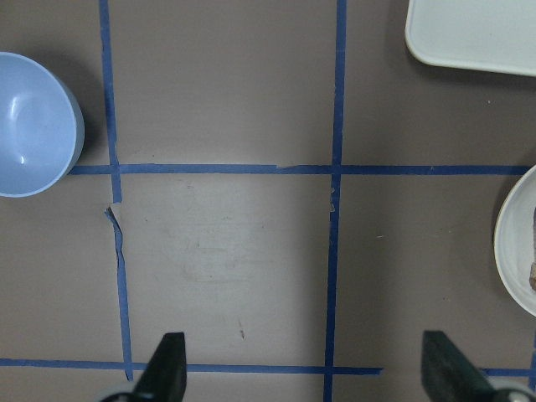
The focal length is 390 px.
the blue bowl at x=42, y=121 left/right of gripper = left
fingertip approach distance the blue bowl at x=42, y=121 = 26.5 centimeters
